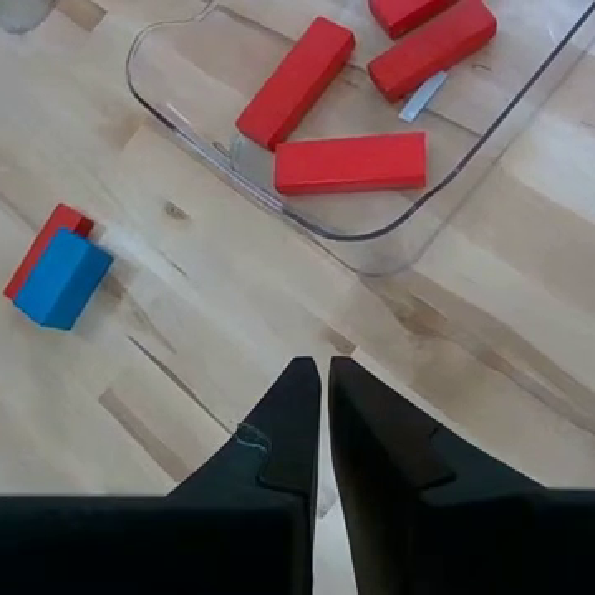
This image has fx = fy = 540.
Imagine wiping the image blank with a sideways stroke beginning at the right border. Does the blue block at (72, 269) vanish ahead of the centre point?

no

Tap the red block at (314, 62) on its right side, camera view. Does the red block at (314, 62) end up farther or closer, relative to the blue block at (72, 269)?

closer

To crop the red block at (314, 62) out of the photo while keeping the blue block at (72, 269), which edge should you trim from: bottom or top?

top

